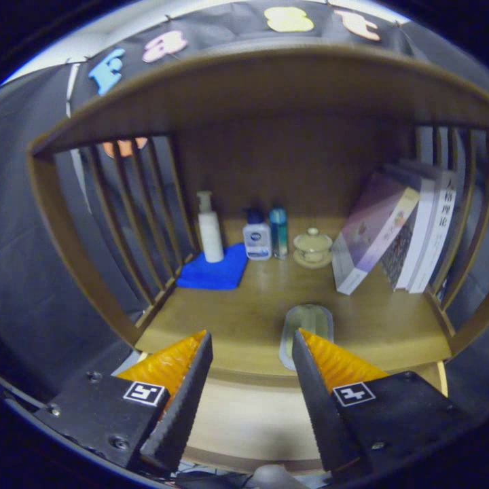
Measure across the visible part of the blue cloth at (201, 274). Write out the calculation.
Physical size ≈ 16.0 cm
Opposite edges: (177, 280), (246, 263)
Size in pixels = √((246 − 177)² + (280 − 263)²) = 71 px
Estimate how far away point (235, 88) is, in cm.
16.8
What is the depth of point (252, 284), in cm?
44.7
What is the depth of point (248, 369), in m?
0.268
